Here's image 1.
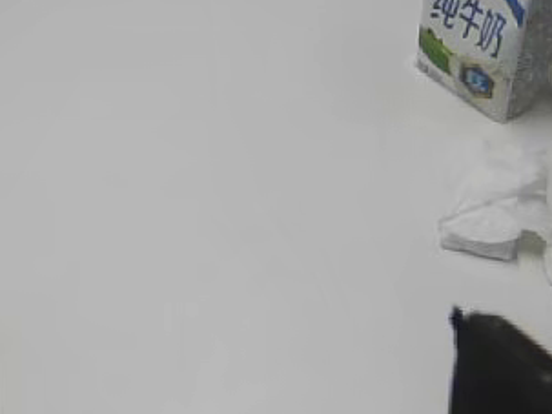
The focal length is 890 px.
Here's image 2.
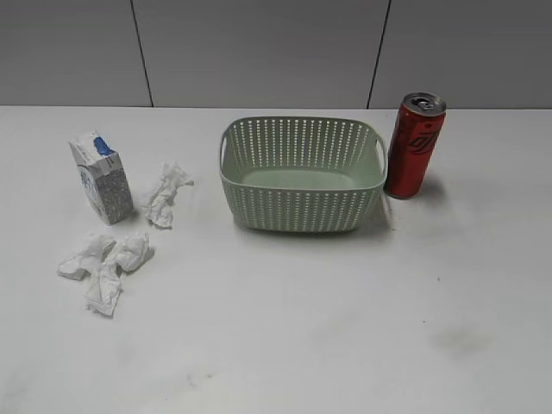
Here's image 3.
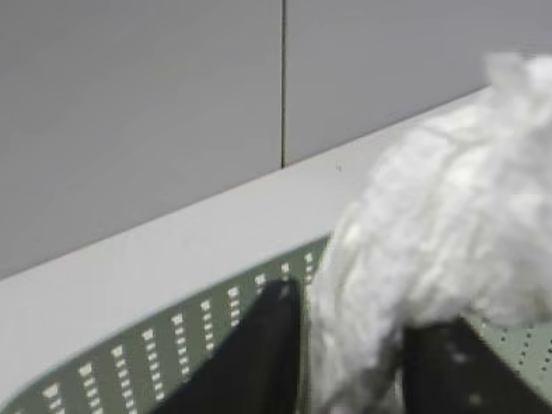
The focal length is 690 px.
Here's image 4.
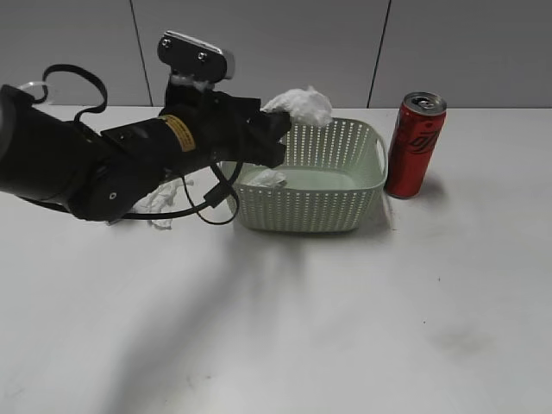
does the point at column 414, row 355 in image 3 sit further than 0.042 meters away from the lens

Yes

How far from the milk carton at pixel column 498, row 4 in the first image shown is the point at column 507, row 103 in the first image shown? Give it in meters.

approx 0.054 meters

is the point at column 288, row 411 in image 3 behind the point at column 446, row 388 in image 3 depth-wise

Yes

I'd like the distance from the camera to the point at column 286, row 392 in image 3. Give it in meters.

Its depth is about 0.104 meters.

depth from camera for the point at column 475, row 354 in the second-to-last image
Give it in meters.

Somewhere near 0.091 meters.

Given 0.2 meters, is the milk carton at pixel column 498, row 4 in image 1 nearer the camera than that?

No

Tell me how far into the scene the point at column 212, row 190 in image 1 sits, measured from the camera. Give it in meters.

That's 0.464 meters.

